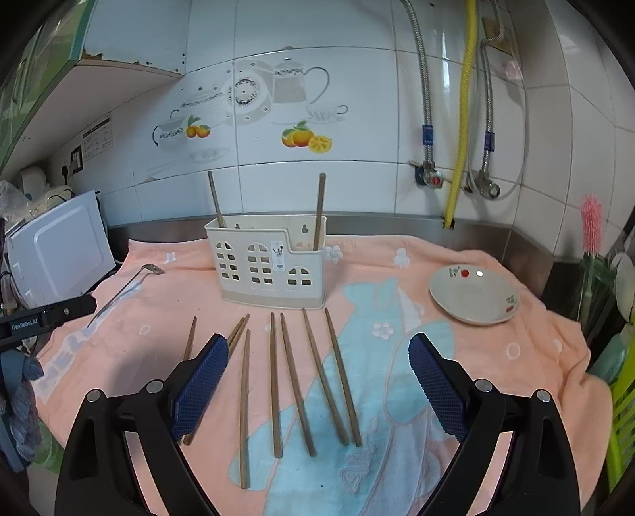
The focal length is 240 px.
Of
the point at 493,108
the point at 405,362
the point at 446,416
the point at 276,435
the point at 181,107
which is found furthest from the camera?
the point at 181,107

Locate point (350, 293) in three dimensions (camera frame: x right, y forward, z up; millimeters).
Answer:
(61, 445, -43)

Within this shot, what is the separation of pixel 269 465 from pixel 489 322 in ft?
1.205

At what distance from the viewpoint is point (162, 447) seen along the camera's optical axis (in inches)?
1.61

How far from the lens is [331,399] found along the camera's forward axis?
0.836ft

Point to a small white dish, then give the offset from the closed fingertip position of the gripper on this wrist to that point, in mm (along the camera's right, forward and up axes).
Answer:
[474, 294], offset (305, 272, -10)

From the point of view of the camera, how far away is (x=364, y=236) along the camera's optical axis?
0.489 meters

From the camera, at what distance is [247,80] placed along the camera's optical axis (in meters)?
0.371

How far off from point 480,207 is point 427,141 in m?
0.208

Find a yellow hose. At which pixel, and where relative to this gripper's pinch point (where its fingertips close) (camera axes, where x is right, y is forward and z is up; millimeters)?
(462,119), offset (272, 202, 317)

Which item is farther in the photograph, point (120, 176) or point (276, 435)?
point (120, 176)

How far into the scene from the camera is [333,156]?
1.460 ft

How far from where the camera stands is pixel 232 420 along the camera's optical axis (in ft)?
0.749

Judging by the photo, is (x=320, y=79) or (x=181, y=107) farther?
(x=181, y=107)

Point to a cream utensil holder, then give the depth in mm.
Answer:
[272, 264], 370 mm

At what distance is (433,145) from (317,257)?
1.094ft

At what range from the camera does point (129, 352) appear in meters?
0.298

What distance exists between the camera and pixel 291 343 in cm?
33.9

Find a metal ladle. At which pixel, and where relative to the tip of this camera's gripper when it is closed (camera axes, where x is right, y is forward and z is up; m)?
[154, 268], offset (-0.383, 0.357, 0.039)

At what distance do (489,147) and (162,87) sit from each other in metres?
0.730

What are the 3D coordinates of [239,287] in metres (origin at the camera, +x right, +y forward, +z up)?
(-0.133, 0.406, -0.029)
